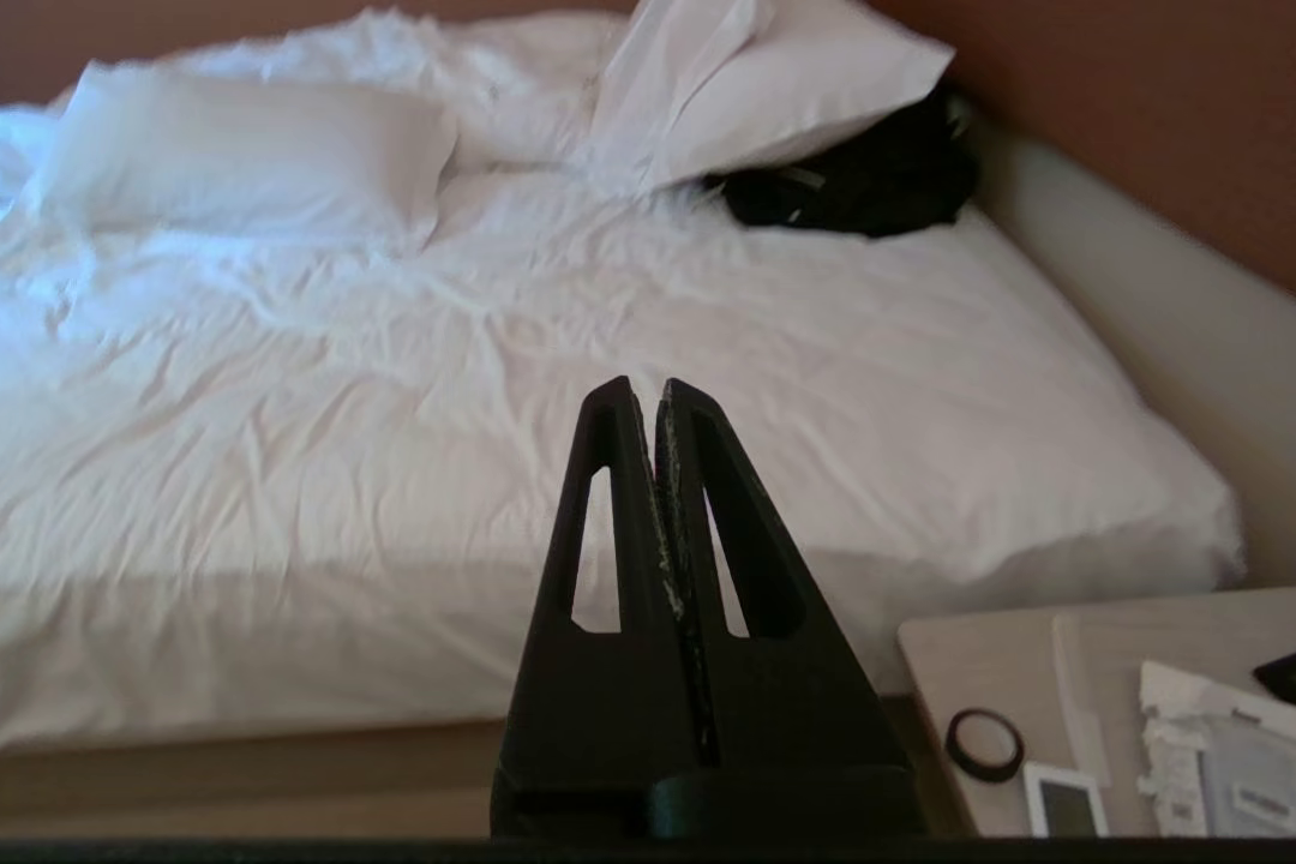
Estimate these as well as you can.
Q1. The pillow seen at (187, 151) length?
A1. 0.71 m

Q2. Let me know the depth of the pillow seen at (187, 151).
A2. 1.36 m

